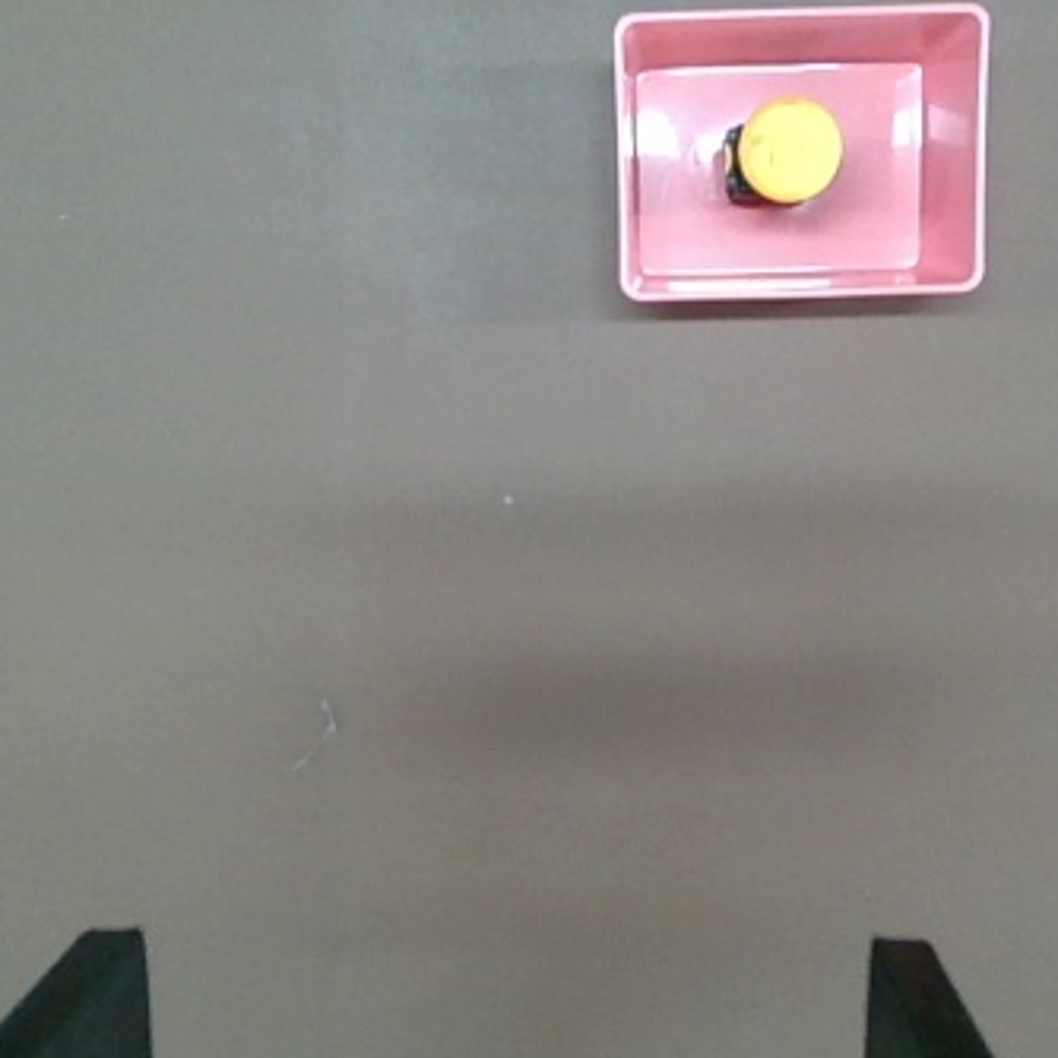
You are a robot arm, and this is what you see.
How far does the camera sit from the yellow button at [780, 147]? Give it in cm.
46.4 centimeters
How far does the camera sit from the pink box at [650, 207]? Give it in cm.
54.8 centimeters
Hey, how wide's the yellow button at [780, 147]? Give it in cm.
4.0 centimeters
